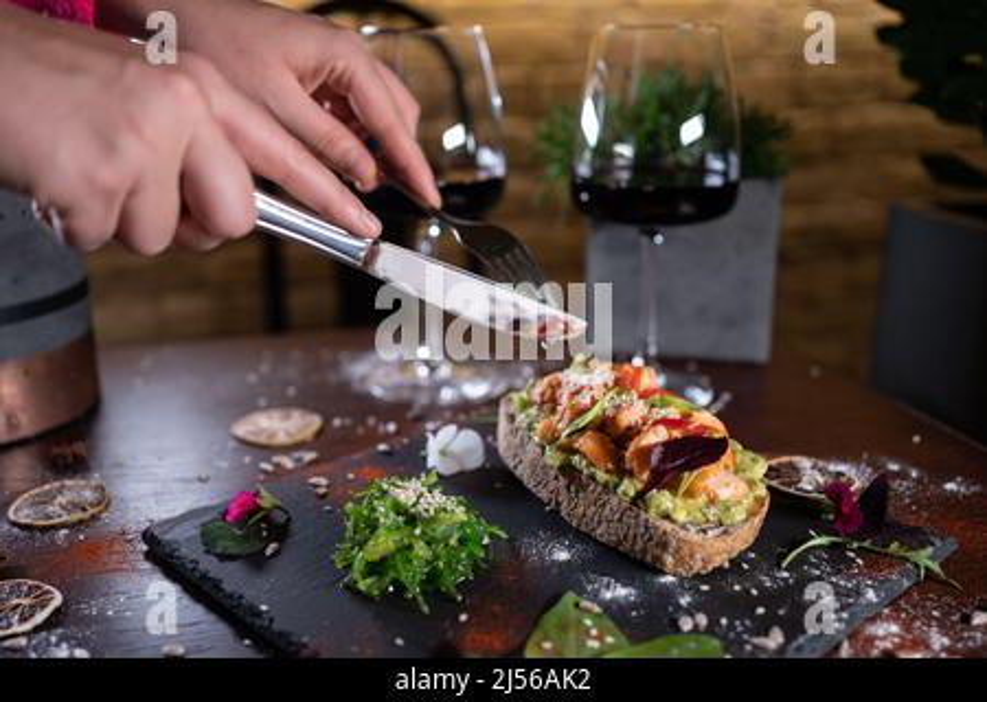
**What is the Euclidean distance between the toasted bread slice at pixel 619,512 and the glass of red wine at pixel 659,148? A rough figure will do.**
about 260 mm

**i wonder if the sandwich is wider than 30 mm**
yep

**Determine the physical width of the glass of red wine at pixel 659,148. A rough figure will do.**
about 87 mm

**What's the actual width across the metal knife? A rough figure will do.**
about 17 mm

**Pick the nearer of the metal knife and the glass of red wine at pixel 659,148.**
the metal knife

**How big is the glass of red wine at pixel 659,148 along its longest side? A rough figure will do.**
about 195 mm

